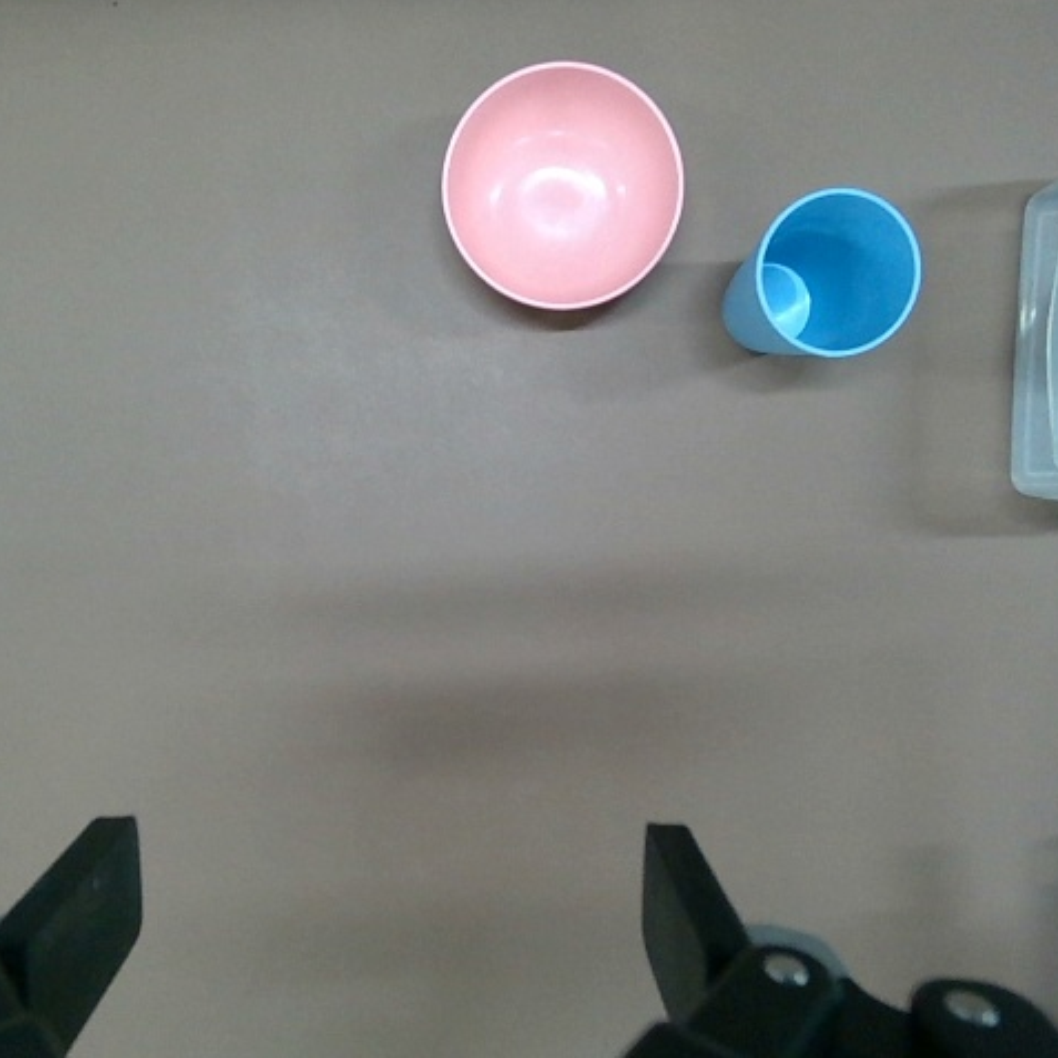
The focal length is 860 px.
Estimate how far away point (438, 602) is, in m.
0.556
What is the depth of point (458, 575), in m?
0.555
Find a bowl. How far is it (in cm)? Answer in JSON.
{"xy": [562, 180], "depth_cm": 52.0}
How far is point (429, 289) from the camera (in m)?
0.541
